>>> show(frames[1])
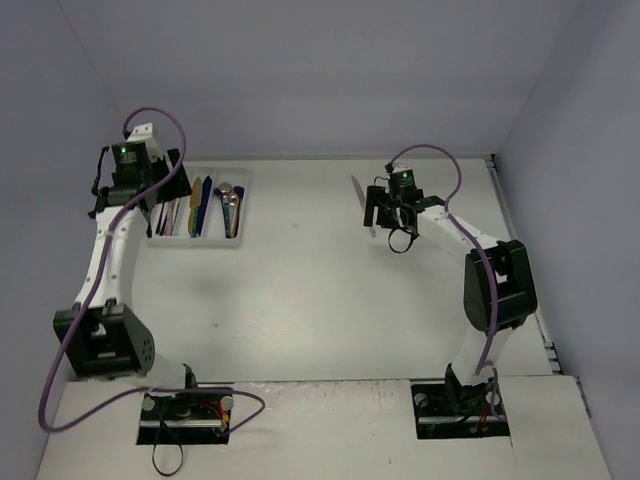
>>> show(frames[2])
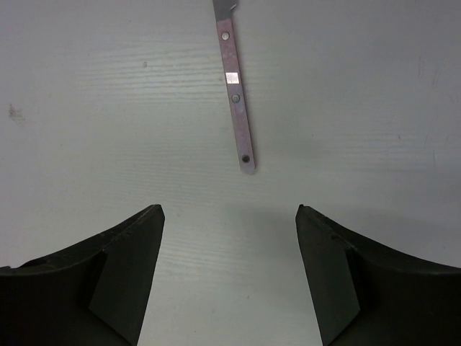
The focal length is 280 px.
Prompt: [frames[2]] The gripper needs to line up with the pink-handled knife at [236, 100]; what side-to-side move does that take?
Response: 0.006 meters to the right

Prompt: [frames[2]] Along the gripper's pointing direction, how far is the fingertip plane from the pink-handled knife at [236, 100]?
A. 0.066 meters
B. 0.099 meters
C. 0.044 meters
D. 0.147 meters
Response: B

